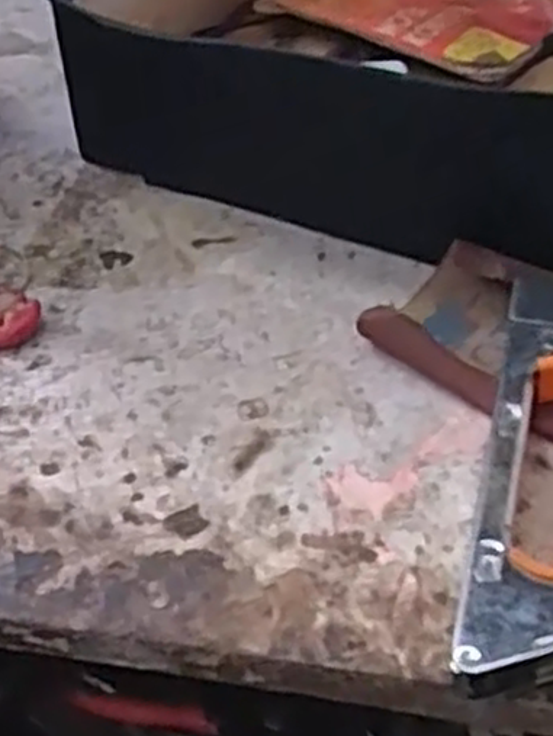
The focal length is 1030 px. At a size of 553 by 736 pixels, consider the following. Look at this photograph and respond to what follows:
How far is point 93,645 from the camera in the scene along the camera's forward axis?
0.356 meters

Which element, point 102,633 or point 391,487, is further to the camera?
point 391,487

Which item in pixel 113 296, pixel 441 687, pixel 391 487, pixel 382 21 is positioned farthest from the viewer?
pixel 382 21

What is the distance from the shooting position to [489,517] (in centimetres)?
35.6

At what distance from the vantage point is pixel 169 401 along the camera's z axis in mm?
421

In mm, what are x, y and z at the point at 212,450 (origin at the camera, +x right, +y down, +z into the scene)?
(-25, 32, 402)

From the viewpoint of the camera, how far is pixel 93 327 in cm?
44.9

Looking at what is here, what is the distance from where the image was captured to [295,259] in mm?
478

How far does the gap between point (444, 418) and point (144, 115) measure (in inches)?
8.10

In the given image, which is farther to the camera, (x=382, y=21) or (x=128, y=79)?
(x=382, y=21)

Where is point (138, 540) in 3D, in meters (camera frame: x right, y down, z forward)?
(-0.050, 0.062, 0.376)

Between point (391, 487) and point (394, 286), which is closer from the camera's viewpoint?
point (391, 487)

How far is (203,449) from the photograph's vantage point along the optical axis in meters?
0.403

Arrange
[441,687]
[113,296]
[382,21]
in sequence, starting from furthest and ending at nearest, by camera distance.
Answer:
[382,21] → [113,296] → [441,687]

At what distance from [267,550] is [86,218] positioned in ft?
0.686

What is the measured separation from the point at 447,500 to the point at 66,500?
0.467 ft

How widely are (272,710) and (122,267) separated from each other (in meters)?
0.206

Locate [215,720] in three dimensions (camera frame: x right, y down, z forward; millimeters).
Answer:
(-26, 146, 434)

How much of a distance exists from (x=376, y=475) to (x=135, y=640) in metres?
0.108

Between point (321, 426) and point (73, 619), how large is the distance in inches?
4.78

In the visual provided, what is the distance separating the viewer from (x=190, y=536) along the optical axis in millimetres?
377

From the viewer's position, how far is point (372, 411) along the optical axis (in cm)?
41.7

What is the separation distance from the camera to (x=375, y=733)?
44.3cm
